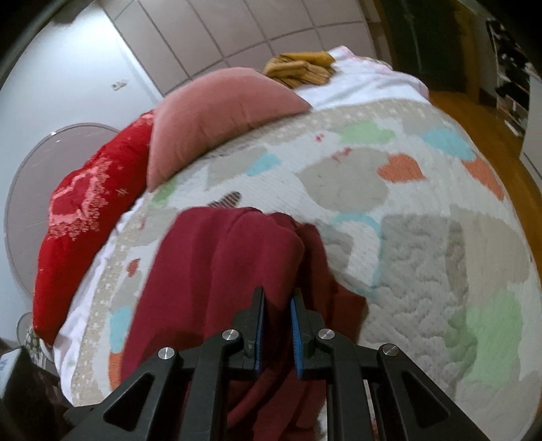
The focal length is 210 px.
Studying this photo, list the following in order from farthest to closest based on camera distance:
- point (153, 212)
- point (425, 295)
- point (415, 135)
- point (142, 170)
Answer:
point (142, 170)
point (153, 212)
point (415, 135)
point (425, 295)

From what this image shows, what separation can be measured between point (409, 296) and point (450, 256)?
58mm

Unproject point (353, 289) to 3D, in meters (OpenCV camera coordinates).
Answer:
(0.069, 0.042, 0.168)

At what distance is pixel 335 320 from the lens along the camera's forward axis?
0.146 metres

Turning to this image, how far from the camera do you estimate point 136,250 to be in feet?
1.194

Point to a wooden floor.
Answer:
(474,112)

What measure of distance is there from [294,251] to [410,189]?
0.169 m

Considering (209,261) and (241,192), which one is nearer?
(209,261)

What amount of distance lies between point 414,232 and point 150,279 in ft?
0.885

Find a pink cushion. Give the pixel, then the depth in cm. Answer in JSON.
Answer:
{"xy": [220, 112], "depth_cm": 37.4}

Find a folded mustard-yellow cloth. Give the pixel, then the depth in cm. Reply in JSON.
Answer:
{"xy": [298, 68], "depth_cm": 49.2}

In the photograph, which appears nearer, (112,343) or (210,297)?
(210,297)

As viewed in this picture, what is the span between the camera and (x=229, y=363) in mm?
67

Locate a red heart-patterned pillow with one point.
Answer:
(85, 210)

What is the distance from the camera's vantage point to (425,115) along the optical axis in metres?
0.250

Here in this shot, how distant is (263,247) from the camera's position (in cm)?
13.5

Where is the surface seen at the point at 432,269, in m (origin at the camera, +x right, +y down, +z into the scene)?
(0.139, 0.025, 0.142)

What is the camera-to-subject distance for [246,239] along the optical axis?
149 mm

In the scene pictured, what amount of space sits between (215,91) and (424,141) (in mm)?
424

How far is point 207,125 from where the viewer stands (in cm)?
38.1

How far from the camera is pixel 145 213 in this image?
0.413m
